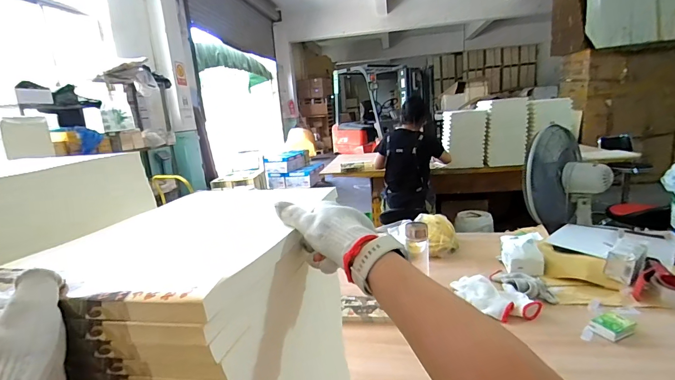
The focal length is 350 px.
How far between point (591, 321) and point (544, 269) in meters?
0.261

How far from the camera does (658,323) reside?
0.794 m

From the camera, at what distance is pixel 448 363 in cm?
26.8

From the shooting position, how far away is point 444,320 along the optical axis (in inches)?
10.92

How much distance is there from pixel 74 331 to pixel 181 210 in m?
0.261

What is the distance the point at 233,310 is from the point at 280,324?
0.092m

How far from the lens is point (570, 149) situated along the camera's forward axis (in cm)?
143.2

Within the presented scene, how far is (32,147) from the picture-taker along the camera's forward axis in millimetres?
1917

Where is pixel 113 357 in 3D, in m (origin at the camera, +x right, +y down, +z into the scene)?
(-0.172, 0.129, 0.272)

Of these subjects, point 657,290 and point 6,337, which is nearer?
point 6,337

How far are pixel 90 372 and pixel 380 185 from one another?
7.780ft

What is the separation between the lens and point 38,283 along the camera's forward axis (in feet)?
0.852

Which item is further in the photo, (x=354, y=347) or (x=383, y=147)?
(x=383, y=147)

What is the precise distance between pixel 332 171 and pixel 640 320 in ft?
7.062

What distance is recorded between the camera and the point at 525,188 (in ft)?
4.517

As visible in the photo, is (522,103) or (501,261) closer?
(501,261)

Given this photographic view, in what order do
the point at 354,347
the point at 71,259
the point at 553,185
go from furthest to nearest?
1. the point at 553,185
2. the point at 354,347
3. the point at 71,259

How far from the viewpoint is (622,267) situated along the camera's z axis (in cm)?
94.9

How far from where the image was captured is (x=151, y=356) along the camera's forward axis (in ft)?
0.864

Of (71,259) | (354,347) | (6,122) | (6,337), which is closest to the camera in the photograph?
(6,337)

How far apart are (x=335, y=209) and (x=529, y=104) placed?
2.607 m

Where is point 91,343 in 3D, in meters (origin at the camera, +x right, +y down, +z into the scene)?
(-0.189, 0.119, 0.273)

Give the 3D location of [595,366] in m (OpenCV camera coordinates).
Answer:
(0.506, 0.345, 0.693)
